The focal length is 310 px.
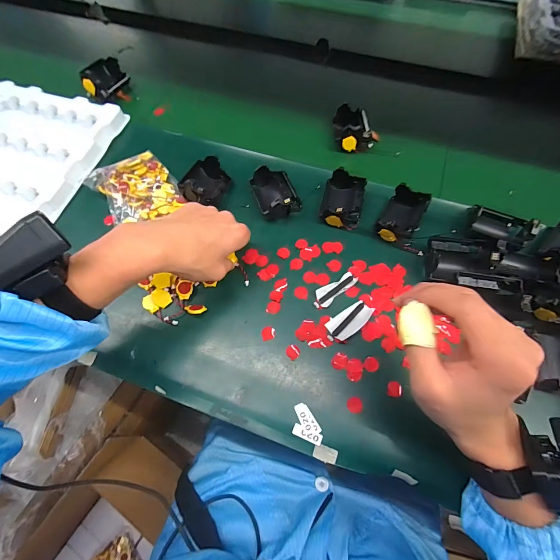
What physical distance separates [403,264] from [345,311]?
0.10 metres

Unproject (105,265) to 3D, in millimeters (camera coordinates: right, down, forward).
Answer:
(-143, -12, 254)

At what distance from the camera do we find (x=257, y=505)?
42.5 centimetres

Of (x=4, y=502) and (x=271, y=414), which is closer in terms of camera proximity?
(x=271, y=414)

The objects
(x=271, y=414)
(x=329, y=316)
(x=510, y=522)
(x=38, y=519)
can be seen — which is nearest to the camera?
(x=510, y=522)

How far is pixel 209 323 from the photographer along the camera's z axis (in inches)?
14.41

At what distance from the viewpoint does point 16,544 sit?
1.863 ft

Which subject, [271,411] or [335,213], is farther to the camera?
[335,213]

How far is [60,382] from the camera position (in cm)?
71.8

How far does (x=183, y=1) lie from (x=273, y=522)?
4.379 ft

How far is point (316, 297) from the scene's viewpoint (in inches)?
14.81

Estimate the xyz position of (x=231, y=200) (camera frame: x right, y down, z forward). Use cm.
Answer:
(-7.1, -11.4, 44.4)

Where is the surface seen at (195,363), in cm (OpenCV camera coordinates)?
(-9.5, 9.4, 34.9)

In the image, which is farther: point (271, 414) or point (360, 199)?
point (360, 199)

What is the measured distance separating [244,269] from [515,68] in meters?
0.81

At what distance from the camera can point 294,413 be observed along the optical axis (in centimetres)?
32.6

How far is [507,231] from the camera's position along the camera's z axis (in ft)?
1.32

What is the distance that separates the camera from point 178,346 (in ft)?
1.17

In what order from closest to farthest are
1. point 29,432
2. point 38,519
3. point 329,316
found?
1. point 329,316
2. point 38,519
3. point 29,432

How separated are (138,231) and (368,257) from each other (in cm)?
27.4

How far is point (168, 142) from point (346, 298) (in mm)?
372

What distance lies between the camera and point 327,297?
37.5 centimetres

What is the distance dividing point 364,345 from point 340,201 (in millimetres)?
195
